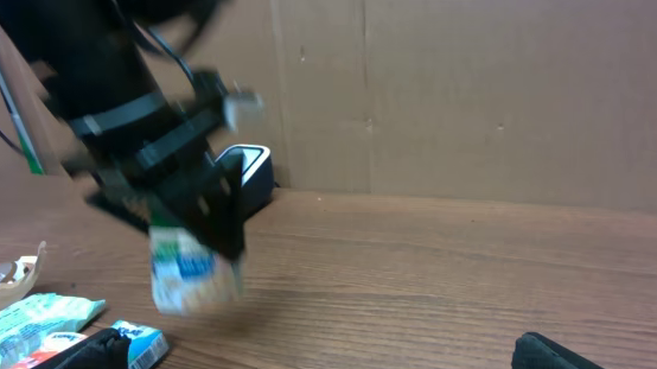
How far are the tips of the gripper jaws from the white barcode label in inches?
11.7 inches.
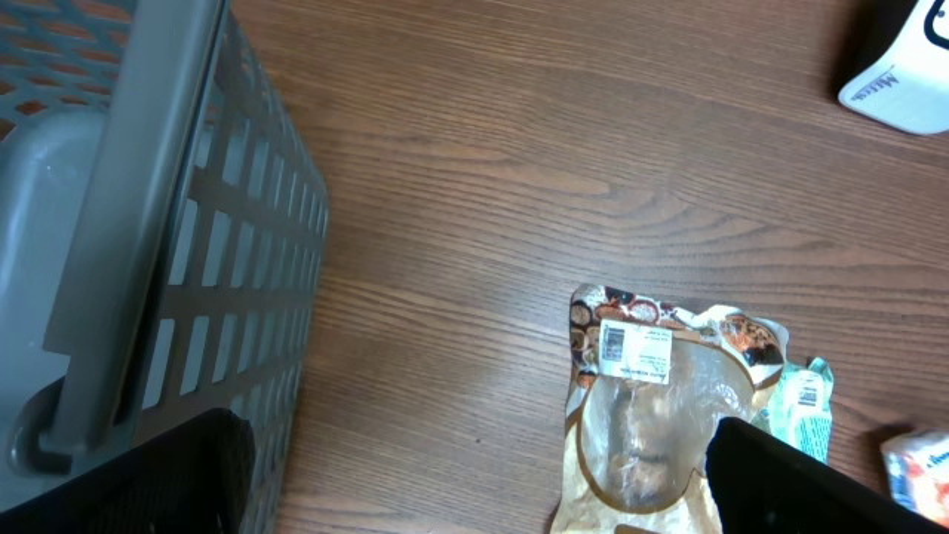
How far are the tips of the gripper jaws from the white barcode label near (633, 343) in inches?
10.6 inches.
